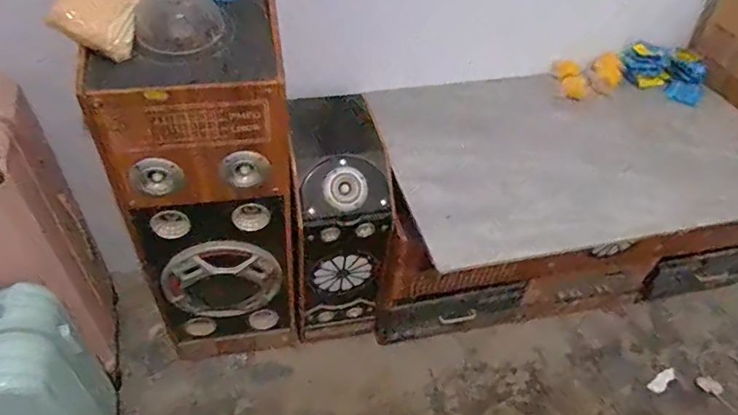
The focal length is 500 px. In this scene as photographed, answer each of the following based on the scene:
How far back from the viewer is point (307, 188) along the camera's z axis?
1079 millimetres

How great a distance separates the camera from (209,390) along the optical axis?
1.325 metres

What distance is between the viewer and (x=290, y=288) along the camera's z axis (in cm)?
122.8

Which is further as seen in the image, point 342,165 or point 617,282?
point 617,282

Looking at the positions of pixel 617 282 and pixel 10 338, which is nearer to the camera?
pixel 10 338

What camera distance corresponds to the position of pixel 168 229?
3.285ft

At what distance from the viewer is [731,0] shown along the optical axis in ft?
4.293

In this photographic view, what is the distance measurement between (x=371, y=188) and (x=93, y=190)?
0.658 metres

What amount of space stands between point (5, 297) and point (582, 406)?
145.1cm

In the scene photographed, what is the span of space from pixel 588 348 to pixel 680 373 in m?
0.250

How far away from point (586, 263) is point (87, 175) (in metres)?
1.309

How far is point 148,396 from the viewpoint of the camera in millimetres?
1292

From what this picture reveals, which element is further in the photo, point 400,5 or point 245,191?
point 400,5

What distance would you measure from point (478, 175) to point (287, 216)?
1.486 feet

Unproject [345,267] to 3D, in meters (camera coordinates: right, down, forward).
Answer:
(-0.060, 0.148, 1.229)

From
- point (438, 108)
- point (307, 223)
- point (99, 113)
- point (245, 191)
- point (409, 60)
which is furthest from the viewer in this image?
point (409, 60)

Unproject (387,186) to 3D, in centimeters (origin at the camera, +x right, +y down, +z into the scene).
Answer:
(3.8, -4.8, 110.6)

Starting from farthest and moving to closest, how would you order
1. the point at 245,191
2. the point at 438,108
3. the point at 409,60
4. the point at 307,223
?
the point at 409,60, the point at 438,108, the point at 307,223, the point at 245,191

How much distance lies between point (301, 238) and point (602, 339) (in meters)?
1.049

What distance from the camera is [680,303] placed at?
63.96 inches

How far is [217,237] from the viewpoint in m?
1.052

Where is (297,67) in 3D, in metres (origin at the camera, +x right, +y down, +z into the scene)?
(-0.188, -0.367, 1.286)

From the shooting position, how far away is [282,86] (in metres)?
0.815
